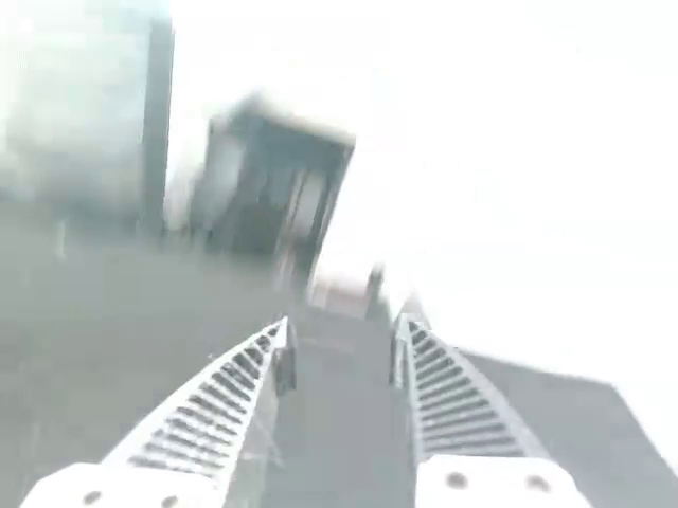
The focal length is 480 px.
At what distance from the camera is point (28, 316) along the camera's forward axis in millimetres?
390

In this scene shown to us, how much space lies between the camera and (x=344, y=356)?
1.524 feet

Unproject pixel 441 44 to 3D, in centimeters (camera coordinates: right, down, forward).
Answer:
(24.4, -45.5, 108.7)

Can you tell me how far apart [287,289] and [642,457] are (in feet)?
1.357

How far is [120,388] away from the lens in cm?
35.8

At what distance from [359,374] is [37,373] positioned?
261 millimetres

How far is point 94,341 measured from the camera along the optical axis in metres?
0.389

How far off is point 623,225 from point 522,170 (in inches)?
8.56

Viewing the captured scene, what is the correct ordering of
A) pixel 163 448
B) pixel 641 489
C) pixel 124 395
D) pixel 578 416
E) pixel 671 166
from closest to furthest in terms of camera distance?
pixel 163 448, pixel 124 395, pixel 641 489, pixel 578 416, pixel 671 166

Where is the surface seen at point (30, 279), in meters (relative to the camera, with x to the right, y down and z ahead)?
(-0.267, 0.029, 0.426)

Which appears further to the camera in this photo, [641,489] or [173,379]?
[641,489]

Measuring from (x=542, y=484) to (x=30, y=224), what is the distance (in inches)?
21.23

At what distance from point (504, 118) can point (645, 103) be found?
25.5 cm

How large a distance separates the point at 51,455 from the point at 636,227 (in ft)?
3.240

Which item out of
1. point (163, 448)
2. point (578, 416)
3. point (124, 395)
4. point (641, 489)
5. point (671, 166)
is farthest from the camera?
point (671, 166)

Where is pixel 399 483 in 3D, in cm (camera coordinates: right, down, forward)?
(5.0, 17.8, 36.4)

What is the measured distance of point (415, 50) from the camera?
110.9 centimetres

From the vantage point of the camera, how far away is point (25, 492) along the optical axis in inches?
10.97

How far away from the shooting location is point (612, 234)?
936mm

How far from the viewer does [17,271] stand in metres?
0.429

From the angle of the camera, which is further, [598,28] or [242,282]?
[598,28]

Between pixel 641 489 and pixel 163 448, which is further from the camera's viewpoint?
pixel 641 489

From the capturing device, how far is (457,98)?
1077 mm
